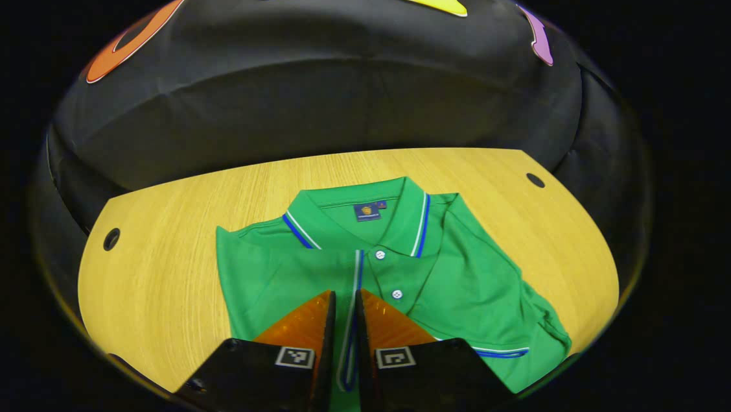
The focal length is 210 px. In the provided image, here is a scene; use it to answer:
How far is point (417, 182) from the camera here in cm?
28.3

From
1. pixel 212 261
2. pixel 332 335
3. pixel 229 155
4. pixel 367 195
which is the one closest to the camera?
pixel 332 335

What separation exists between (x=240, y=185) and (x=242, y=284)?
0.174 m

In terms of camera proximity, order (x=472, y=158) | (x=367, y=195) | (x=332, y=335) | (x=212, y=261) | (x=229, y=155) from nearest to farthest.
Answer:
(x=332, y=335) → (x=212, y=261) → (x=367, y=195) → (x=229, y=155) → (x=472, y=158)

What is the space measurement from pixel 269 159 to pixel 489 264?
348 mm

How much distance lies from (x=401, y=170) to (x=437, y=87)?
6.99 inches

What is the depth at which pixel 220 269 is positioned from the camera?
155 millimetres

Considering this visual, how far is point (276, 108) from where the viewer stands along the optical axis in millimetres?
248

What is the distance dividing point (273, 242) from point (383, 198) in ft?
0.450

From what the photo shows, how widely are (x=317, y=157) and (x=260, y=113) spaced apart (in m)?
0.123

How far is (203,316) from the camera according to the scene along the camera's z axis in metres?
0.114

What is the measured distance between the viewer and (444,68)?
25.0cm

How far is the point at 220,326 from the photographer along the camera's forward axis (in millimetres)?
114

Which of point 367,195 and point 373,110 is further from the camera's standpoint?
point 373,110

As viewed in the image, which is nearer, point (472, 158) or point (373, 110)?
point (373, 110)

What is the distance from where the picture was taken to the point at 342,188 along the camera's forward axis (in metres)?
0.252

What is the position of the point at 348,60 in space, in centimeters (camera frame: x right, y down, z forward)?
(-1.8, -22.9, 21.8)

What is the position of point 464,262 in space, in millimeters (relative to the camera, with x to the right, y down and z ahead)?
(95, 60, 176)

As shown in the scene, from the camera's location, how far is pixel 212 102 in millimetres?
199

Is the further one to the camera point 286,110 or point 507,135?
point 507,135

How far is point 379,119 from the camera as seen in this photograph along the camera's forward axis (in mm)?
311

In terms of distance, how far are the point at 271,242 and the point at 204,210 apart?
0.127 m

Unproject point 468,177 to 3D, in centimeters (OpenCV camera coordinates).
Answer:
(16.5, -5.2, 30.2)
